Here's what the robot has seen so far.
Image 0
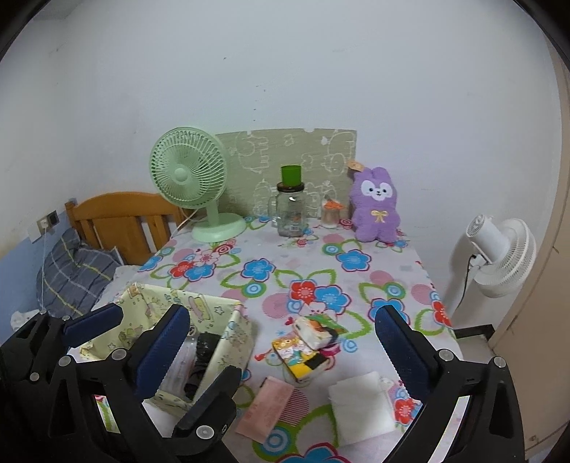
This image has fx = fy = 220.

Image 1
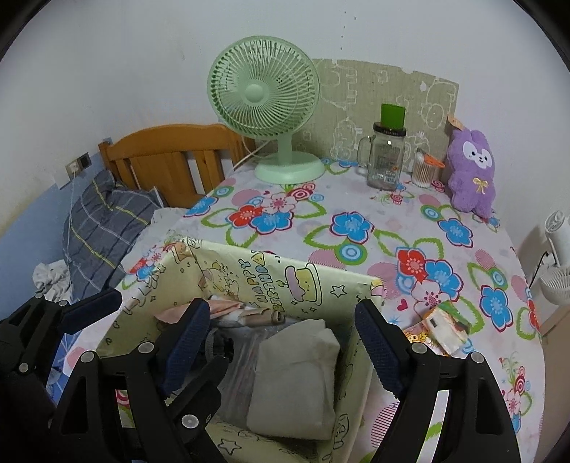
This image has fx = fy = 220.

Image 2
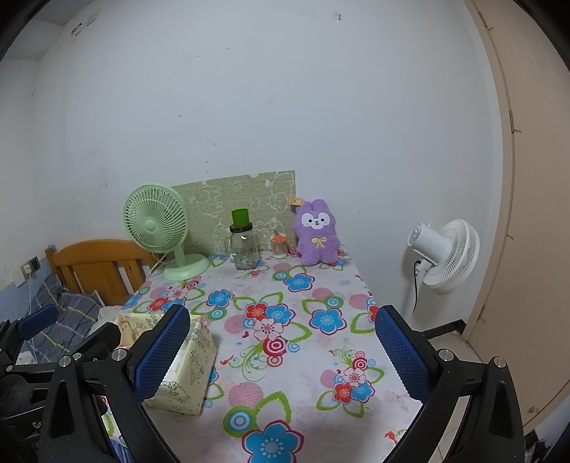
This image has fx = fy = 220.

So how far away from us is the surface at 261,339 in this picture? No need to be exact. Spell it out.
forty-two centimetres

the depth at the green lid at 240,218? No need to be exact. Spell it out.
sixty-seven centimetres

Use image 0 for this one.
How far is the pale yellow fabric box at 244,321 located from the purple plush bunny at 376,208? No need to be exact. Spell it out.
forty-five centimetres

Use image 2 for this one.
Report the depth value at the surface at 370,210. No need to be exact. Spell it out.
eighty centimetres

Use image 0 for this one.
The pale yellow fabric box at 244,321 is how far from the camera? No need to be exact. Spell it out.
twenty-seven centimetres

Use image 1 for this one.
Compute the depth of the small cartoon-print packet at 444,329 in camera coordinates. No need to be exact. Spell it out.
sixteen centimetres

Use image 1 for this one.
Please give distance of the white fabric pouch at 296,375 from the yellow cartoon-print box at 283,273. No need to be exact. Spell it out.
nine centimetres

